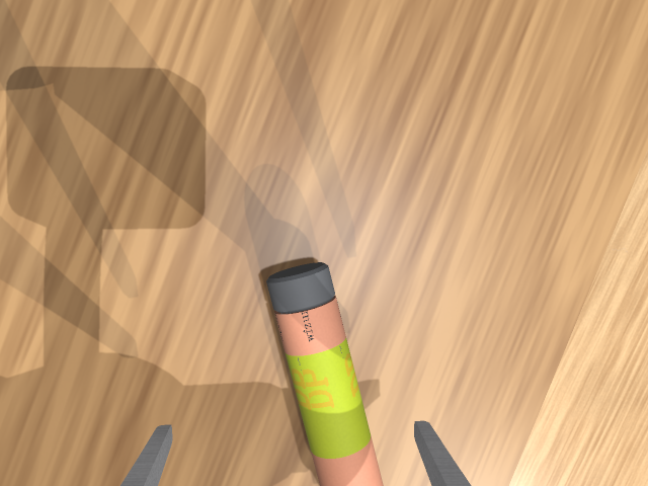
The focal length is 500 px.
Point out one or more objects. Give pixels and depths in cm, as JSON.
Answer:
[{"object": "marker", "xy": [324, 376], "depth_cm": 14.2}]

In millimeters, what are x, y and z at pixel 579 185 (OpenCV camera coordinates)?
(83, -19, 170)

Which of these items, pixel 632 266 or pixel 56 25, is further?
pixel 632 266

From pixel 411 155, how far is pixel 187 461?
0.391ft

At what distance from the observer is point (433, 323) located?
0.17 meters

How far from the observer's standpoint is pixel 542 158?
16.8cm

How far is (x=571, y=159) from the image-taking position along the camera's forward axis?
0.17 metres

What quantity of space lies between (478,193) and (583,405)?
0.08 m

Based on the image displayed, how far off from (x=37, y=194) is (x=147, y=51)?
5.3 centimetres

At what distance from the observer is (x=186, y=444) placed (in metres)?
0.16

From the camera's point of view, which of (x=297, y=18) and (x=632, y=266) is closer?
(x=297, y=18)

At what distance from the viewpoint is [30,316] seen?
14.6 centimetres

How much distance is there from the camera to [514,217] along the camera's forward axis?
0.550ft

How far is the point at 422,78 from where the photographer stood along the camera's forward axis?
0.524 ft

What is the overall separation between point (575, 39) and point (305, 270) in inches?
4.52

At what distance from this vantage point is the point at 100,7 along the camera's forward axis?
143 millimetres

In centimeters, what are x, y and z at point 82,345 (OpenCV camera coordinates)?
(-7.3, 3.1, 14.9)
